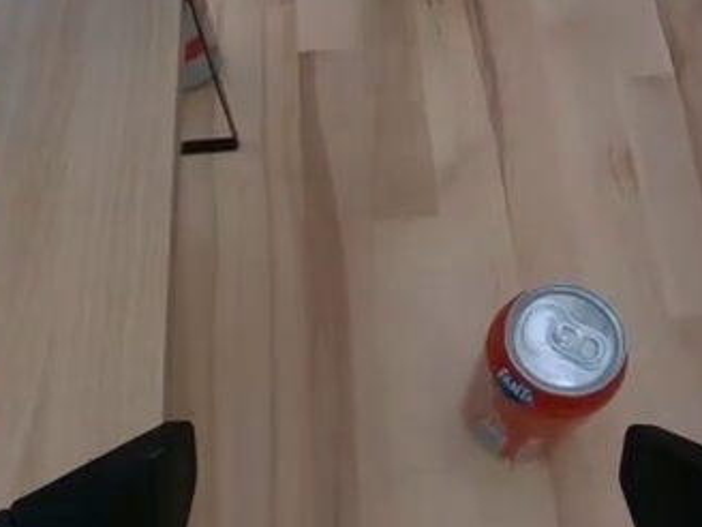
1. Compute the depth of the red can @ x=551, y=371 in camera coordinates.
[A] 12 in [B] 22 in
A
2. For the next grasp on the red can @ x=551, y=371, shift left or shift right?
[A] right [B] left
A
